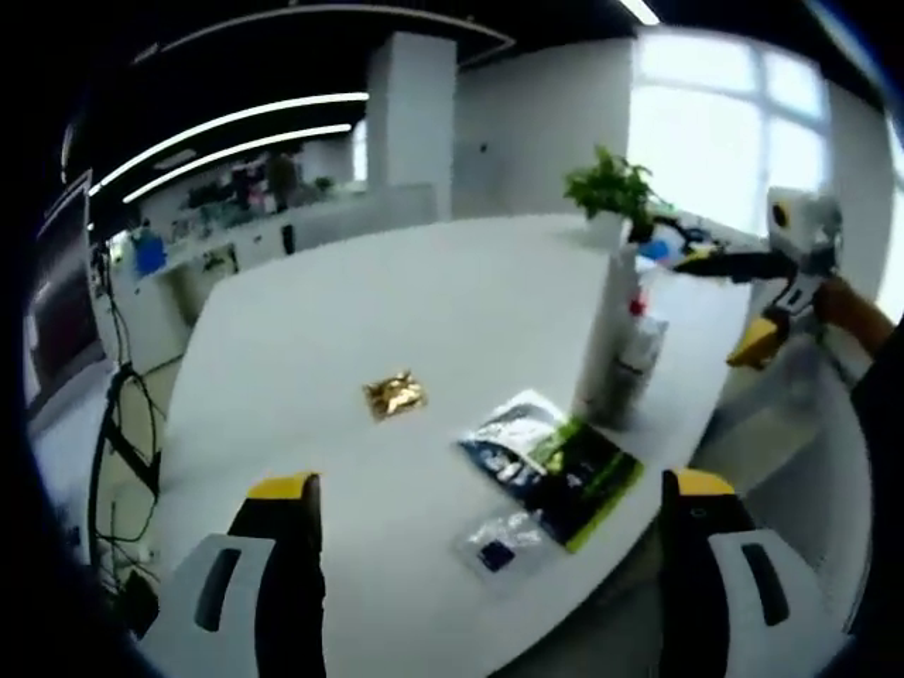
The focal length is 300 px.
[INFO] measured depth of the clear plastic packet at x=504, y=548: 19.1 centimeters
